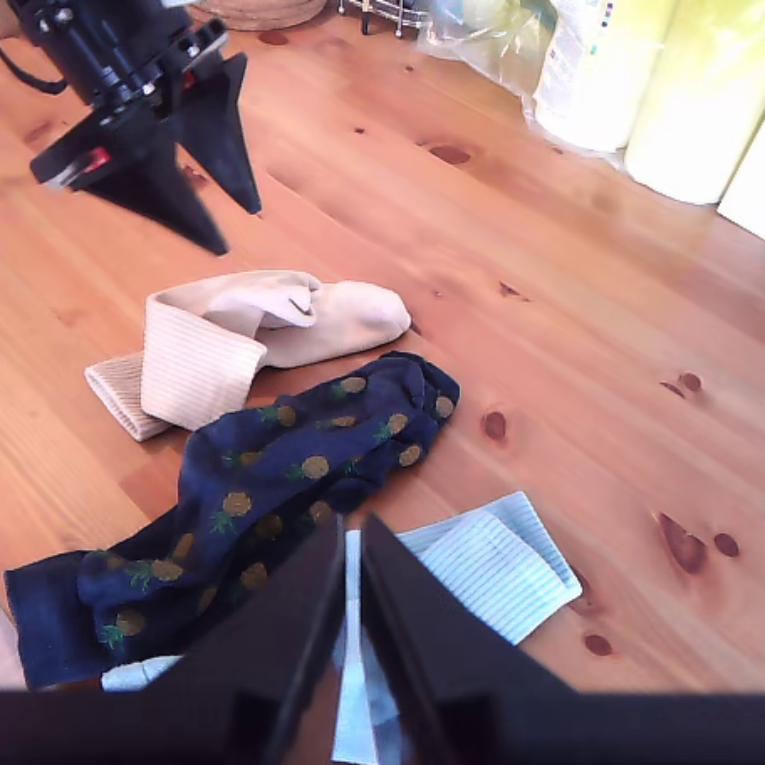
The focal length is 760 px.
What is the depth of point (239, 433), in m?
0.43
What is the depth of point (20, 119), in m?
0.72
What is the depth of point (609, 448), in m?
0.49
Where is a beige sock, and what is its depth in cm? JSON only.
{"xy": [218, 327], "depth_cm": 47.6}
